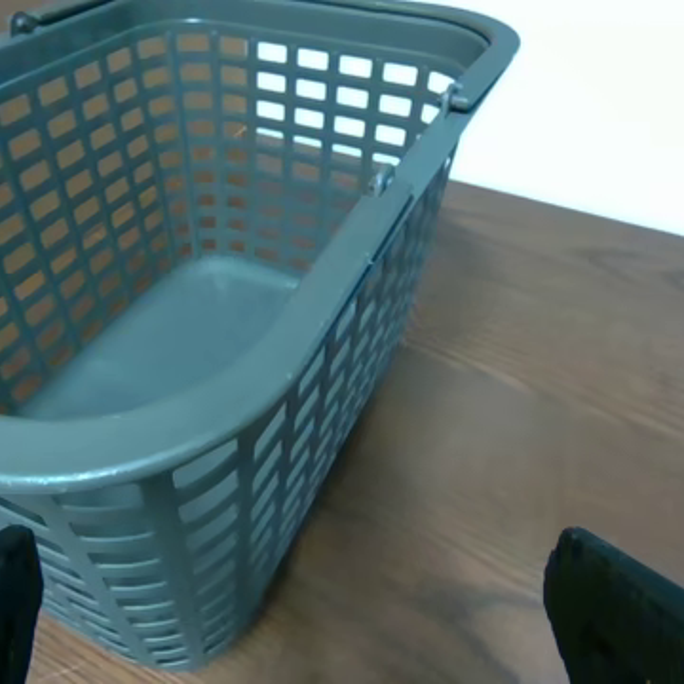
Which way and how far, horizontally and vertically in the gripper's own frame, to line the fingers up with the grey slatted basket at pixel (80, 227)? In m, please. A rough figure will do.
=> You'd move 0.16 m left and 0.06 m down.
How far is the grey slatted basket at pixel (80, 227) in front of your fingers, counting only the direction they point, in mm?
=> 402 mm or so.
